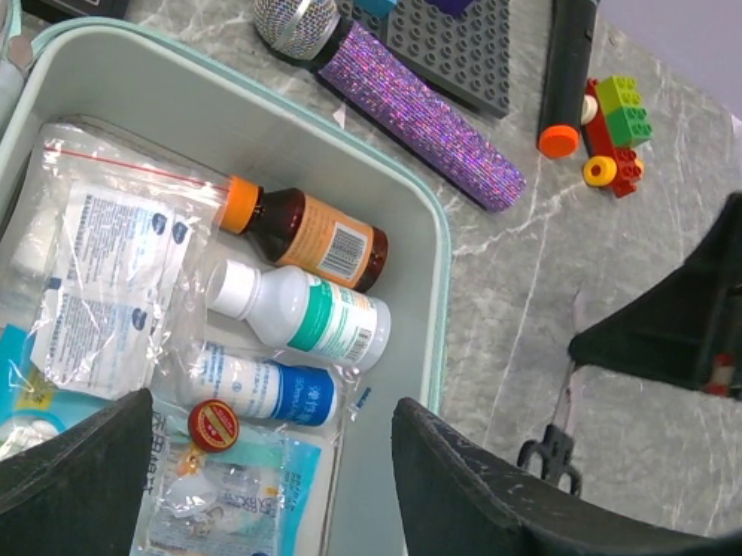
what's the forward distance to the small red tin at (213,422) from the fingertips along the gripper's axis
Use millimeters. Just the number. 66
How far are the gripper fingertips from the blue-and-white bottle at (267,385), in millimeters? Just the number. 153
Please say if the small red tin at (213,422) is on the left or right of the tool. left
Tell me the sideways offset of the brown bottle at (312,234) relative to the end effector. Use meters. right by 0.013
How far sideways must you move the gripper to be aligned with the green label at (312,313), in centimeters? right by 1.4
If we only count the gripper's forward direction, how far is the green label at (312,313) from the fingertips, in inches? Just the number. 5.0
